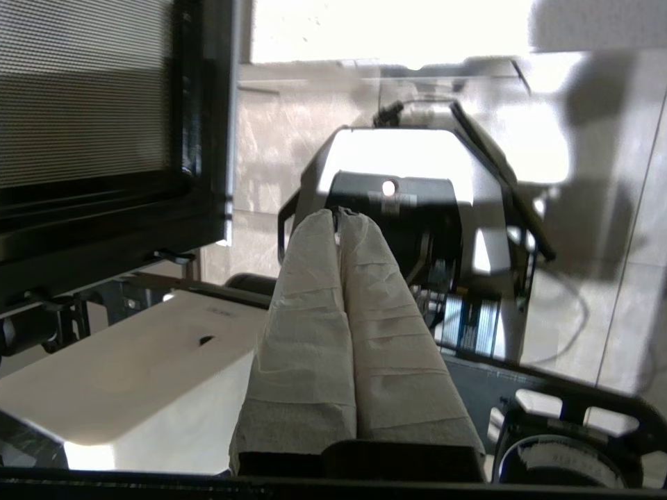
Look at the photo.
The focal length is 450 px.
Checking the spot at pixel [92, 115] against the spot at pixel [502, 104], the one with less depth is the spot at pixel [92, 115].
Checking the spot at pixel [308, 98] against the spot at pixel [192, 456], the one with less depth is the spot at pixel [192, 456].
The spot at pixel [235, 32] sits 34.3 centimeters from the camera.
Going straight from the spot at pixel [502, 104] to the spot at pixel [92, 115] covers 97.3 centimeters.
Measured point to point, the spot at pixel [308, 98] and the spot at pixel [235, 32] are 95.4 centimeters apart.
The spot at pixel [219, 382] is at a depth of 36.7 centimeters.
